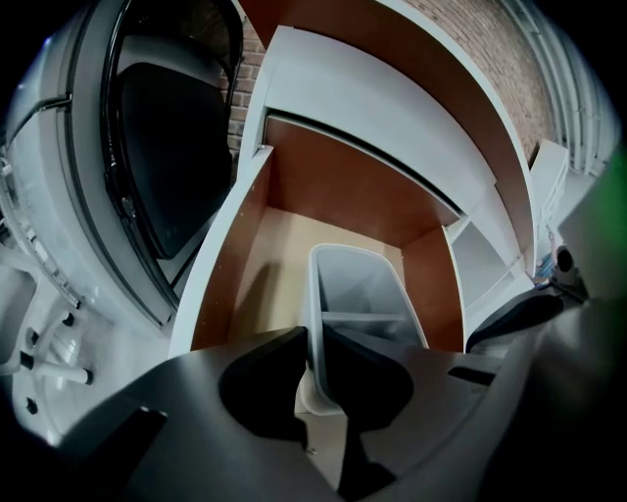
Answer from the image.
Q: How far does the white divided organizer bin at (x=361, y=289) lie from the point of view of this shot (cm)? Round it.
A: Roughly 16 centimetres from the viewpoint.
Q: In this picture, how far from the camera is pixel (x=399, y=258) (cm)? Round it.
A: Close to 28 centimetres.
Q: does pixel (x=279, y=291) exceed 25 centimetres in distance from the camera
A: No
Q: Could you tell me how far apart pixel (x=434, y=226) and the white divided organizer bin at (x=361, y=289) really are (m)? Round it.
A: Roughly 0.18 metres.
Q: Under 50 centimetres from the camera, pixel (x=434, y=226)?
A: Yes
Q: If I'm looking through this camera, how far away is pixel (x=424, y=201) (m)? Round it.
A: It's about 0.17 metres away.
